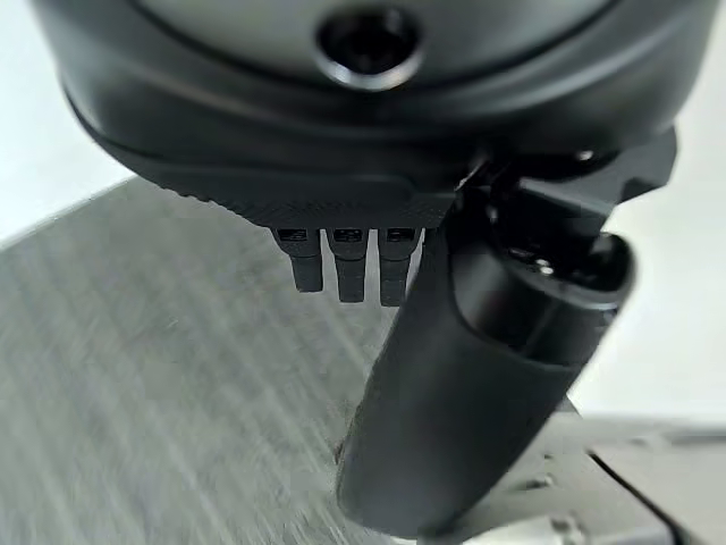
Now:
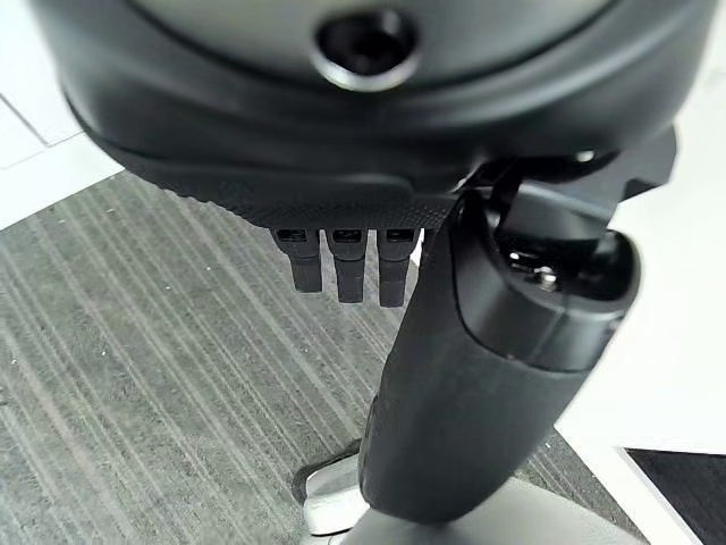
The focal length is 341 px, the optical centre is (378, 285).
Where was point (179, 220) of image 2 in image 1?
hidden
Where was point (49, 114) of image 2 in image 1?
hidden
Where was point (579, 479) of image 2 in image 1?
hidden
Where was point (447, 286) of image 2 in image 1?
on the gripper
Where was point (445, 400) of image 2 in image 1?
on the gripper
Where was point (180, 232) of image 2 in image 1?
hidden
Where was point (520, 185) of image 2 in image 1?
on the gripper
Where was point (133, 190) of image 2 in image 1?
hidden
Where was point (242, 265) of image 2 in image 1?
hidden
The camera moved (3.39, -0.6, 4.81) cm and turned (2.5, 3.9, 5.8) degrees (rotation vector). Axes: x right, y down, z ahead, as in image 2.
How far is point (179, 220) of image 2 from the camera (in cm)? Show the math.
Same point in image 1: hidden, so can't triangulate
Depth ≈ 56.0 cm
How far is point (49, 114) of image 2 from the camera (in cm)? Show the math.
Same point in image 1: hidden, so can't triangulate
Depth ≈ 43.8 cm
